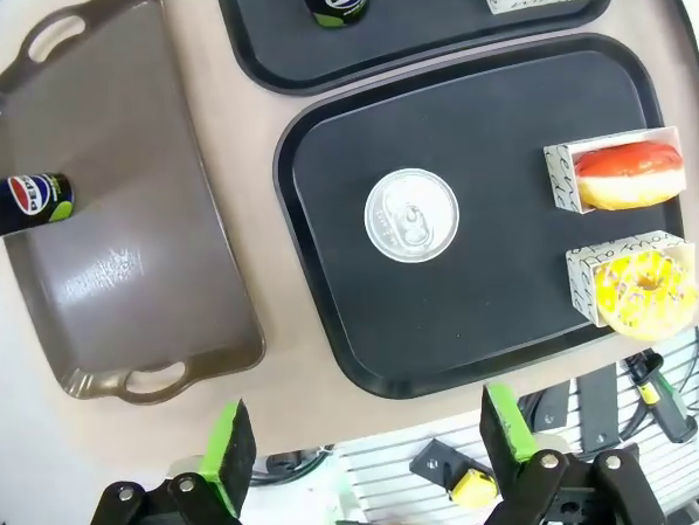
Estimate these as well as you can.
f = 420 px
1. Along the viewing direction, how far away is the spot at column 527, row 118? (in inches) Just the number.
12.4
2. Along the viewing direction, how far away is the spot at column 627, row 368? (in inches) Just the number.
19.7
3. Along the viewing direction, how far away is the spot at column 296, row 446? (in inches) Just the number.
16.1
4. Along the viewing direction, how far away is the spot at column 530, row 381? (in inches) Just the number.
14.4
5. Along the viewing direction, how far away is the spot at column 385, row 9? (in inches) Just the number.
12.0
